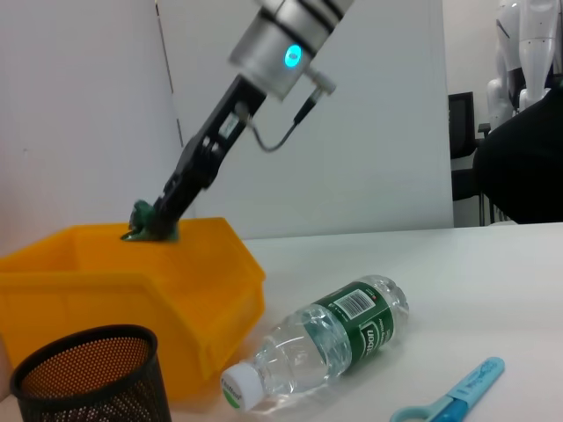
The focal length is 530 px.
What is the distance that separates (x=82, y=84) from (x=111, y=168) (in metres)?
0.104

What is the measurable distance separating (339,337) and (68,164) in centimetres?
35.9

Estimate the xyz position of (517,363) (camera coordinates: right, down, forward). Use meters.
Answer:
(0.191, 0.119, 0.427)

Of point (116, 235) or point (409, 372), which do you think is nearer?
point (409, 372)

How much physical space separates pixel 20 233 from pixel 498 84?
205.9 cm

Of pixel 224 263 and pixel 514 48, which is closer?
pixel 224 263

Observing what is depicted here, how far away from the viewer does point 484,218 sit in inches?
94.74

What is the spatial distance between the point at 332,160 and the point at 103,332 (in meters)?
0.506

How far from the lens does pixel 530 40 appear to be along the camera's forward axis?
171.1cm

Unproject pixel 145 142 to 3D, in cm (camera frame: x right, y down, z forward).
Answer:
(-17.9, -9.8, 74.3)

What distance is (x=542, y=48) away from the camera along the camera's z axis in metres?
1.702

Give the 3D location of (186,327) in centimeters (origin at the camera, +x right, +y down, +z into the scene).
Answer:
(-6.7, 8.6, 40.5)

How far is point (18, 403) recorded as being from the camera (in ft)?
0.939

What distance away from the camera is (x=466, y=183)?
235.1 centimetres

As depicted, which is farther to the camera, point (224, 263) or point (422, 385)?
point (224, 263)

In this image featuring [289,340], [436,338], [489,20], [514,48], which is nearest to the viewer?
[289,340]

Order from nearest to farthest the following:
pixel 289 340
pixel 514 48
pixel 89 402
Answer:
pixel 89 402
pixel 289 340
pixel 514 48

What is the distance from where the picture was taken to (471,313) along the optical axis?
0.517 meters

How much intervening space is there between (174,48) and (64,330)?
0.487 meters

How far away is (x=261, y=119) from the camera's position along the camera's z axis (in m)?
0.798

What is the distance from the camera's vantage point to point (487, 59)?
101.21 inches

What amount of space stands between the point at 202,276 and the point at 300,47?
9.61 inches

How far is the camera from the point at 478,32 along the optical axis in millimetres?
2556
